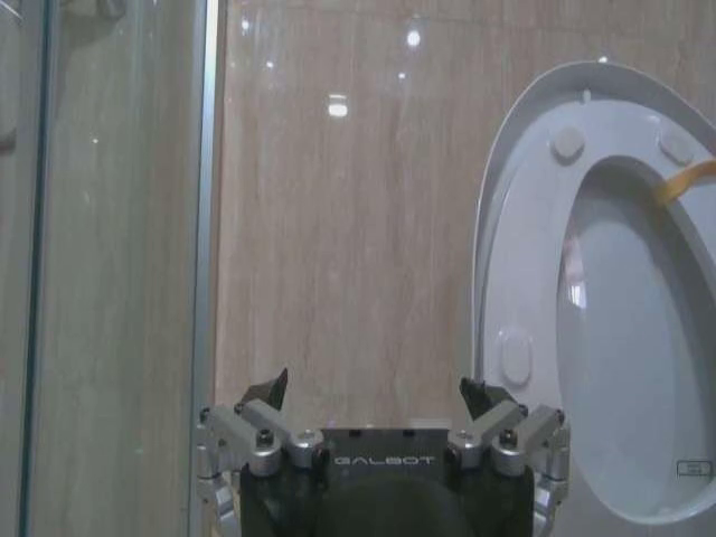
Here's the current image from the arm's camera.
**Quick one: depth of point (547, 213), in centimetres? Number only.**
44.8

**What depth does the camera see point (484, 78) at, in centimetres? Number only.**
77.2

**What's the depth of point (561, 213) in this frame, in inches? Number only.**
17.7

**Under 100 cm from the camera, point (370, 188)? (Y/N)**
Y.

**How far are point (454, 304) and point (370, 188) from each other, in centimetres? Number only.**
24.9

